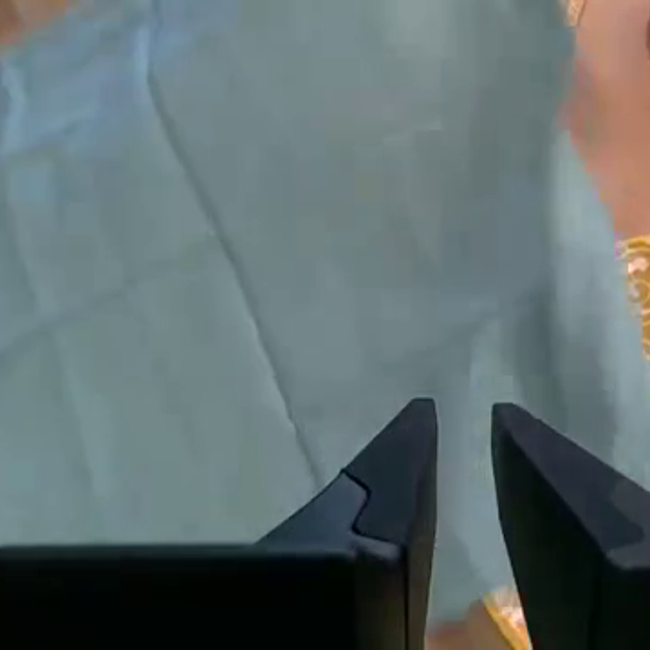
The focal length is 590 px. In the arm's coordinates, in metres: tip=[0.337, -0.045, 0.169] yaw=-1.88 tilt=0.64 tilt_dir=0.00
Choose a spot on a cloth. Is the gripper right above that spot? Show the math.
Cloth: at (250, 232)
Where the gripper would land: (517, 457)
Error right in the picture ≈ -0.148 m
Error up in the picture ≈ 0.127 m
Picture right, in the arm's axes = (cos(yaw), sin(yaw)) = (cos(-1.88), sin(-1.88)) = (-0.304, -0.953)
Picture up, in the arm's axes = (-sin(yaw), cos(yaw)) = (0.953, -0.304)
Move = error right · picture right + error up · picture up = -0.148 · (-0.304, -0.953) + 0.127 · (0.953, -0.304) = (0.166, 0.102) m
New position = tip + move = (0.337, -0.045) + (0.166, 0.102) = (0.503, 0.057) m
Length of the move = √(0.166² + 0.102²) = 0.195 m
Lined up (within 0.02 m)? 0.195 ≥ 0.02, so no
